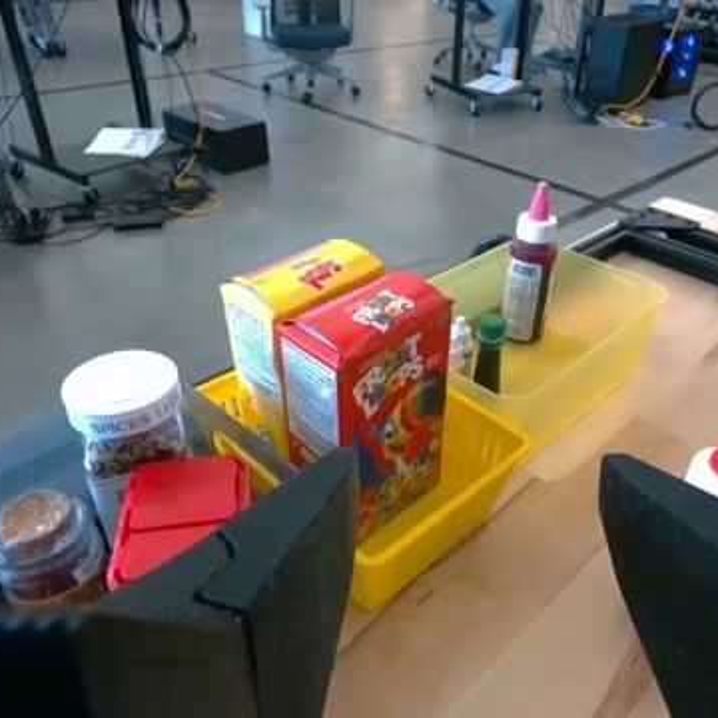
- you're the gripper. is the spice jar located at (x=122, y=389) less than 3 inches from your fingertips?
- no
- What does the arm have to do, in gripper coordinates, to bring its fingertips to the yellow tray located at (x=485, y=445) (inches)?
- right 0.9 inches / down 4.0 inches / forward 8.2 inches
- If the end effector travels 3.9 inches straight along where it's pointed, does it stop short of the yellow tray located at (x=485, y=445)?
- yes
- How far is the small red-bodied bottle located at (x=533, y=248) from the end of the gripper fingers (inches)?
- ~14.4 inches
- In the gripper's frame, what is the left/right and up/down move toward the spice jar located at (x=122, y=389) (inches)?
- left 5.1 inches / down 1.6 inches
